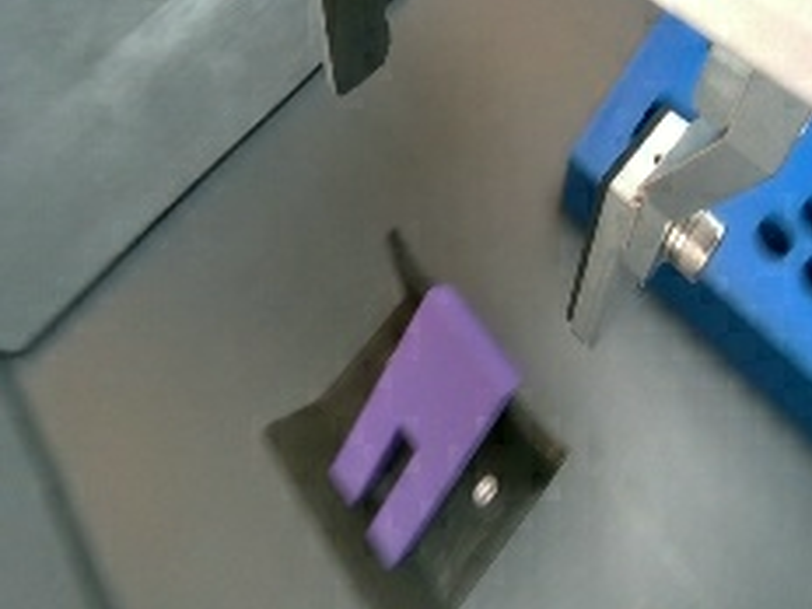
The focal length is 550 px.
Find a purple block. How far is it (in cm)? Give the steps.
Position in the image: (446, 383)
Endpoints: (372, 397), (466, 458)
Apparent size = √((466 - 372)² + (458 - 397)²) = 112 px
True size ≈ 5.5 cm
Distance = focal length · true size / apparent size = 550 · 5.5 / 112 = 27.0 cm
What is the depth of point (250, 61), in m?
0.383
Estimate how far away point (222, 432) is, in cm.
33.4
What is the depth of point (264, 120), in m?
0.398
